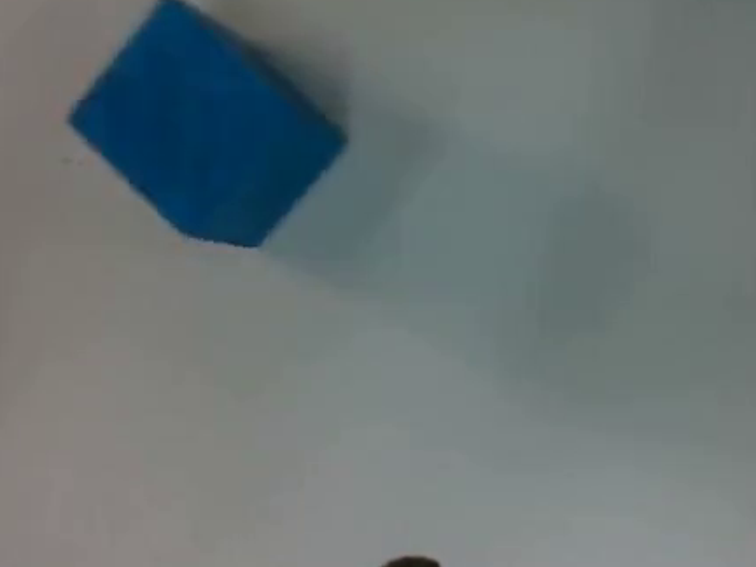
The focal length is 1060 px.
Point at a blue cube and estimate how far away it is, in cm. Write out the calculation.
Location: (205, 123)
Endpoints: (119, 53), (293, 207)
Apparent size = √((293 − 119)² + (207 − 53)²) = 232 px
Physical size ≈ 6.7 cm
Distance = focal length × physical size ÷ apparent size = 1060 × 6.7 ÷ 232 = 30.6 cm
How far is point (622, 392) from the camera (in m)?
0.326
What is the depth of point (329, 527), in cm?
34.4
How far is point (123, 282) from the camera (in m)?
0.358
